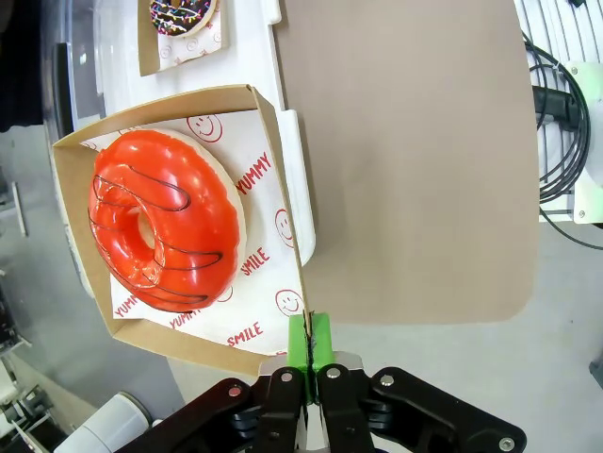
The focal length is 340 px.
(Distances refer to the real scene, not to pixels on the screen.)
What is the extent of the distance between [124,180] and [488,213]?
0.334 m

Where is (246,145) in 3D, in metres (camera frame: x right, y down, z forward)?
(-0.023, -0.036, 0.141)

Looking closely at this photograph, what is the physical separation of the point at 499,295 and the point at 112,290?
38.2 cm

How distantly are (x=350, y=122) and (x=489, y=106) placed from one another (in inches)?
5.85

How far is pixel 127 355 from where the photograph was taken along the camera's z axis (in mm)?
2212

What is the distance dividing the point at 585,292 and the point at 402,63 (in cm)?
131.2

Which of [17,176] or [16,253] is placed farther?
[16,253]

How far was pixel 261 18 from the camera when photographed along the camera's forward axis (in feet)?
1.091

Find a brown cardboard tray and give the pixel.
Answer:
(179, 341)

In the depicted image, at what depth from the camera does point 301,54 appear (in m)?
0.340

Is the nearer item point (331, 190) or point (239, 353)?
point (239, 353)

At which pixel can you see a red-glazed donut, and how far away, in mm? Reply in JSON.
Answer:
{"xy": [159, 222], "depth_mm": 130}

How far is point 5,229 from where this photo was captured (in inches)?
101.36

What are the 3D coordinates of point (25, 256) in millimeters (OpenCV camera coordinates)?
(-2614, 243, 2491)

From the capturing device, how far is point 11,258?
2.668 m

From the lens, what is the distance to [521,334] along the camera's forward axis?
3.756 feet

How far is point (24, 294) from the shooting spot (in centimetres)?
277.0

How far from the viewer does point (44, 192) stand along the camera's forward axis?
208.6cm
